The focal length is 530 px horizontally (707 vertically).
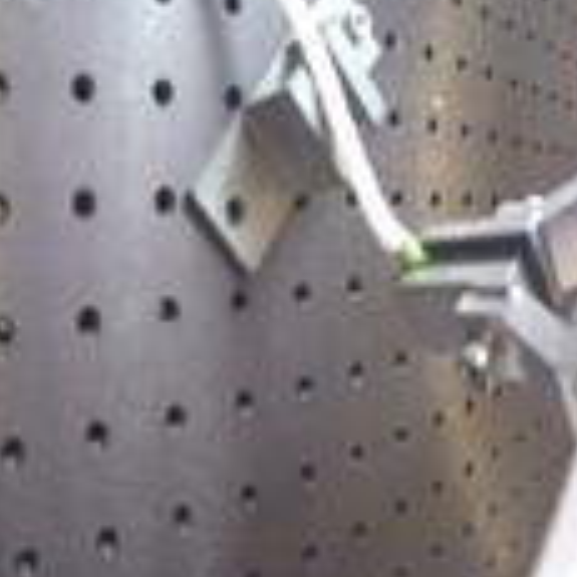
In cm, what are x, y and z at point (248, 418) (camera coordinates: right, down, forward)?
(-1.3, 3.3, 17.3)

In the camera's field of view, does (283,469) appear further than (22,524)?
Yes

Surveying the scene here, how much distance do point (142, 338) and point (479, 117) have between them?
0.181 meters

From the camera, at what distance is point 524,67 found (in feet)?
0.888

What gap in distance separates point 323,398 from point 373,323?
0.032 metres

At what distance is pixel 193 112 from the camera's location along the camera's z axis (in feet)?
0.518

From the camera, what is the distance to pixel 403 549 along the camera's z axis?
0.222 meters

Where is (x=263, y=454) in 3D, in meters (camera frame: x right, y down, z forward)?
(-0.009, 0.043, 0.177)

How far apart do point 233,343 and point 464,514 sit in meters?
0.151

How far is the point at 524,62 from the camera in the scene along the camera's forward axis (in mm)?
270

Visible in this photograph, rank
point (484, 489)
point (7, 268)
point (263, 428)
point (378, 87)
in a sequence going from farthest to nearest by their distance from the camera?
point (484, 489) → point (378, 87) → point (263, 428) → point (7, 268)

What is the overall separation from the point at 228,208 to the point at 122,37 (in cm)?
5.8

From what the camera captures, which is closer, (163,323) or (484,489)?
(163,323)

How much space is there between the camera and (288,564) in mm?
185

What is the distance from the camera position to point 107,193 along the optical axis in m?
0.143

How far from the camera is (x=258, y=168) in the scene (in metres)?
0.168

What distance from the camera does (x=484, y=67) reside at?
9.71 inches

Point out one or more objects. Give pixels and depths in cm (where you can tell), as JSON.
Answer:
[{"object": "clip", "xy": [288, 132], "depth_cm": 15.8}, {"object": "green band", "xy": [413, 253]}, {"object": "cable", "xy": [348, 142]}]
